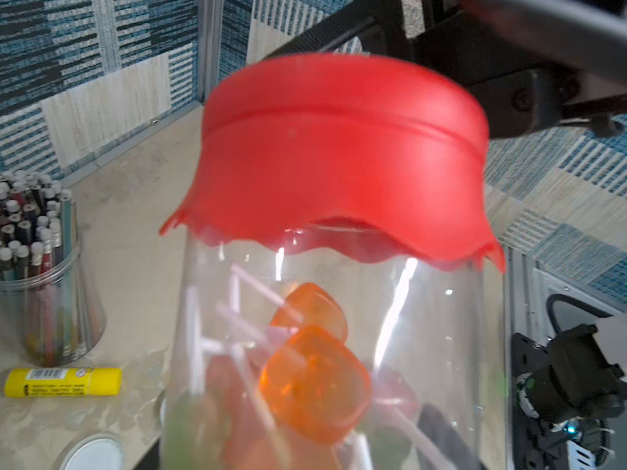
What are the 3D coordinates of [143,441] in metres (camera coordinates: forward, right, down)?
(0.349, -0.169, 0.192)

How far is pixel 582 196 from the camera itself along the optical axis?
60.1 cm

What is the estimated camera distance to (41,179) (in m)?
0.293

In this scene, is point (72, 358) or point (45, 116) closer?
point (72, 358)

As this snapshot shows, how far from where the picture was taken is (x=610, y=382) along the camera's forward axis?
0.376 meters

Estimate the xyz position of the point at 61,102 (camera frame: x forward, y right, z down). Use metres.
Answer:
(0.497, -0.365, -0.180)

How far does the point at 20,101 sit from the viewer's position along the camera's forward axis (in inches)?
17.56

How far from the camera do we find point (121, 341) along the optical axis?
400 mm

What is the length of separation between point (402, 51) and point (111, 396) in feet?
1.326

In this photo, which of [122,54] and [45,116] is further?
[122,54]

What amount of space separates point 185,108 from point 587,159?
755 mm

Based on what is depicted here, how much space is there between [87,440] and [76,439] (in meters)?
0.010

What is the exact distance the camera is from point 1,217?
260 mm

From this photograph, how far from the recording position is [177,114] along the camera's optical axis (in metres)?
0.708

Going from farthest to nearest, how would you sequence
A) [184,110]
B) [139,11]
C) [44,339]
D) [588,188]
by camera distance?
[184,110], [588,188], [139,11], [44,339]

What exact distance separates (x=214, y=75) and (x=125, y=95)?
0.719 ft

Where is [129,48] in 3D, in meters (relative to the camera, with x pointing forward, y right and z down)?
(0.560, -0.301, -0.288)

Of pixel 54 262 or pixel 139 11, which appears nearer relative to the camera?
pixel 54 262

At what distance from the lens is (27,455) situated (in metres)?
0.320

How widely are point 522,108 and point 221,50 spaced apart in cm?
73.4

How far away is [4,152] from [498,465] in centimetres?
73.4

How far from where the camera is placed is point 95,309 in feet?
1.196

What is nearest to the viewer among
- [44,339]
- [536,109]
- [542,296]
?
[536,109]
